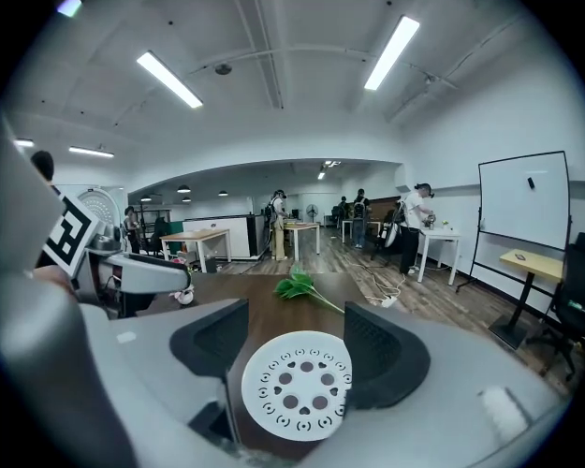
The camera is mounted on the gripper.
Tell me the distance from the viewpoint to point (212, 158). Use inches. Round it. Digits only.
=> 105
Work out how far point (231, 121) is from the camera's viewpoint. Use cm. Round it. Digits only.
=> 246
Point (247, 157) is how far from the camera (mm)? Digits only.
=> 2631
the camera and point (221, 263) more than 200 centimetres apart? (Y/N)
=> Y
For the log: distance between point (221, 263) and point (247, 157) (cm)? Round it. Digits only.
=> 229
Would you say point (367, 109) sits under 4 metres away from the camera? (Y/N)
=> Y
